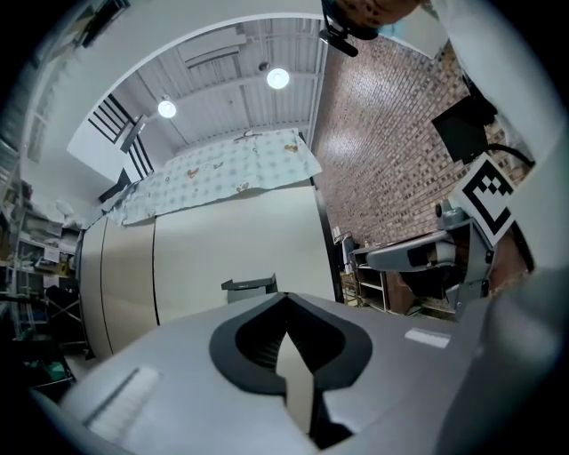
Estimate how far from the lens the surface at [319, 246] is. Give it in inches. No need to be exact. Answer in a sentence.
The depth is 20 inches.
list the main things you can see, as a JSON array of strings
["black gripper part", "patterned cloth", "white panels", "brick wall", "black and white square marker", "ceiling lights", "cluttered shelves"]
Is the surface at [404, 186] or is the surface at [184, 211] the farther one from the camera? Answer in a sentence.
It would be the surface at [404, 186].
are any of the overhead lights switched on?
Yes, two round ceiling lights are lit.
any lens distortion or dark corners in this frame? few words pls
Yes, strong fisheye with dark corners
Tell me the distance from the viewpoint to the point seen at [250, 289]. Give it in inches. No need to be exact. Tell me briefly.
Close to 16 inches.
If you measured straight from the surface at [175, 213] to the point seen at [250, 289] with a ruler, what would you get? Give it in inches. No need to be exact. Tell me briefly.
Approximately 22 inches.
